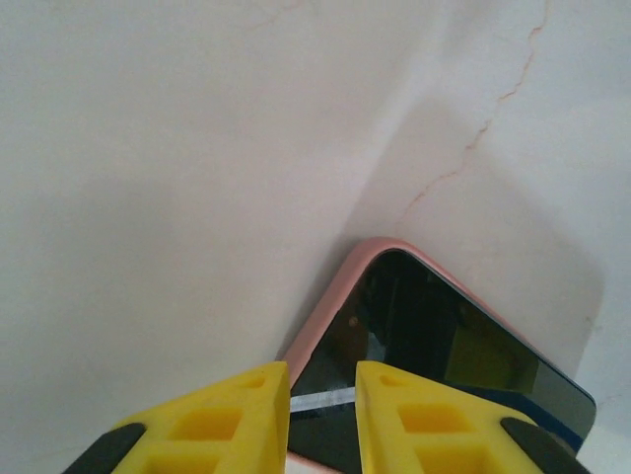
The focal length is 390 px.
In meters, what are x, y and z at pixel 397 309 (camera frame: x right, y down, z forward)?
(0.026, 0.023, 0.123)

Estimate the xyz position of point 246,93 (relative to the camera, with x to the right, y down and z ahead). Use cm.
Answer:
(-2.0, -4.2, 11.3)

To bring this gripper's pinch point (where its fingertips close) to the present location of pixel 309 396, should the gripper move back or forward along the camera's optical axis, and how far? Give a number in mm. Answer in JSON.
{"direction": "forward", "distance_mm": 20}

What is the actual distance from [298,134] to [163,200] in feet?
0.149

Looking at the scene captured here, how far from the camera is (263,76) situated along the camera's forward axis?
0.115 meters

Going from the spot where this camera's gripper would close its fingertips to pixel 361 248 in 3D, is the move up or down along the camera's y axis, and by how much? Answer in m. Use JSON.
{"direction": "up", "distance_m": 0.031}

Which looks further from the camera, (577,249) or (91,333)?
(577,249)

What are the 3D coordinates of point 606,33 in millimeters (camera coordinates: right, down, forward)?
(148, -104, 196)

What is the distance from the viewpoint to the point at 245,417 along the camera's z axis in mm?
66

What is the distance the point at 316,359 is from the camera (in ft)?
0.370

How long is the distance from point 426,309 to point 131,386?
90 millimetres

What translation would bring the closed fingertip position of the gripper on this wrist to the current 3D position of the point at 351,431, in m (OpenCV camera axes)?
(0.010, 0.026, 0.027)

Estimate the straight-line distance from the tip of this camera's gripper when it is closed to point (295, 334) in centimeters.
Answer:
3.2

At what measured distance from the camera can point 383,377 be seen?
0.263 ft

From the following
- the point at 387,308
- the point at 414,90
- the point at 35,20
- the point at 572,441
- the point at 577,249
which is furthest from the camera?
the point at 577,249

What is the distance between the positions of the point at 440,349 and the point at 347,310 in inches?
1.61

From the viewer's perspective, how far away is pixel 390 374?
8.2cm

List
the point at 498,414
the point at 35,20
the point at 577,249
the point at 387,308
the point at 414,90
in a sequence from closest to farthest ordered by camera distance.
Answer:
the point at 498,414 → the point at 35,20 → the point at 387,308 → the point at 414,90 → the point at 577,249

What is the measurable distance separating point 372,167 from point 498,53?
0.082 m

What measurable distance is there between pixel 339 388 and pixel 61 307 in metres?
0.079

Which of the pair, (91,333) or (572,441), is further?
(572,441)

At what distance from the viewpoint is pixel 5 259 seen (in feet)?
0.292

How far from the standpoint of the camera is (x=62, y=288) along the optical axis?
9.4 centimetres

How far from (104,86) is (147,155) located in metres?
0.019

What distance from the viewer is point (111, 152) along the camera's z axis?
9.8 cm

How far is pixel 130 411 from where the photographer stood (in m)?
0.102

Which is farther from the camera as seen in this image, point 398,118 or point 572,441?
point 572,441
